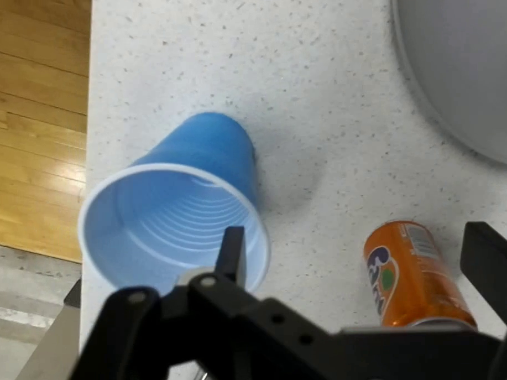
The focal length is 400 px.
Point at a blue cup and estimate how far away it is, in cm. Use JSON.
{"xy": [160, 211], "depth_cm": 25.5}
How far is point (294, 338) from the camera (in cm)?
8.2
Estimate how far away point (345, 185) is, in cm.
31.0
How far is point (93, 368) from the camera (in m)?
0.08
